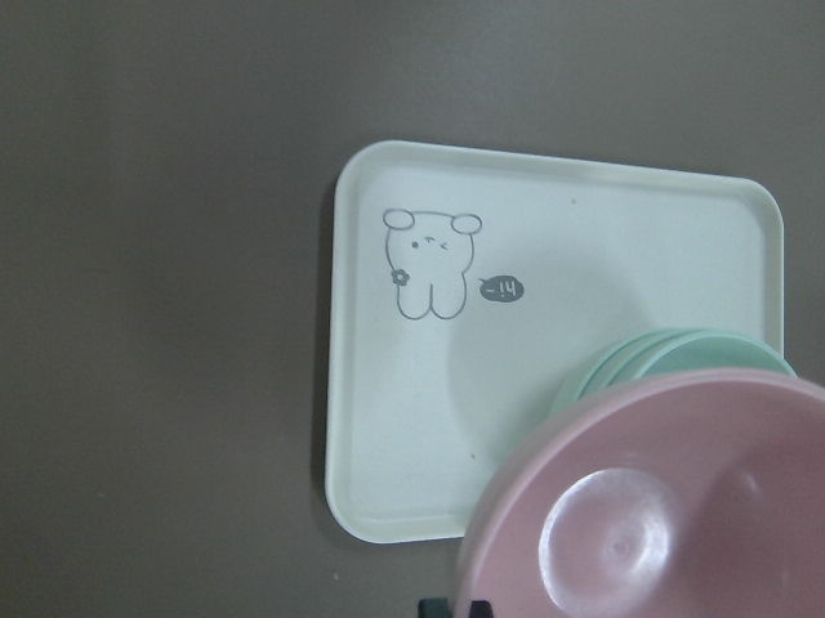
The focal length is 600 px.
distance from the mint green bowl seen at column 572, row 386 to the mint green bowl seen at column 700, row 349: 2.6 inches
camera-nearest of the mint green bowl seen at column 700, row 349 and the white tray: the mint green bowl
